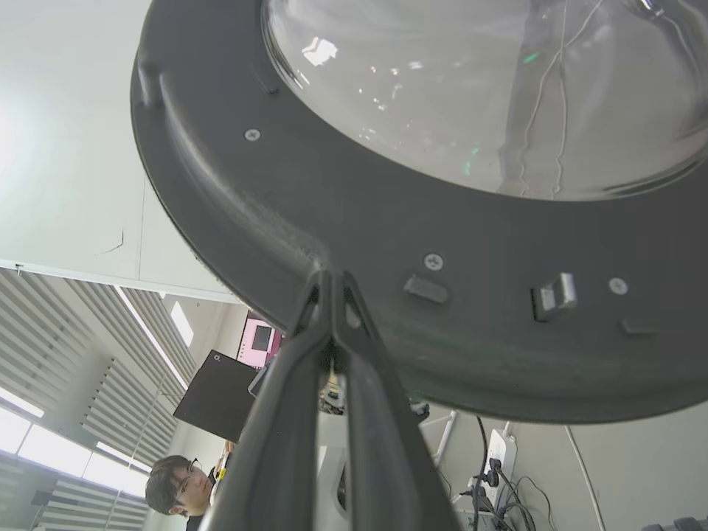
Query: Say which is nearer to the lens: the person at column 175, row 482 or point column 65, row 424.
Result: the person at column 175, row 482
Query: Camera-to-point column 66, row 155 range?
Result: 794 mm
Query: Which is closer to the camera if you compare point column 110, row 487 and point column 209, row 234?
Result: point column 209, row 234
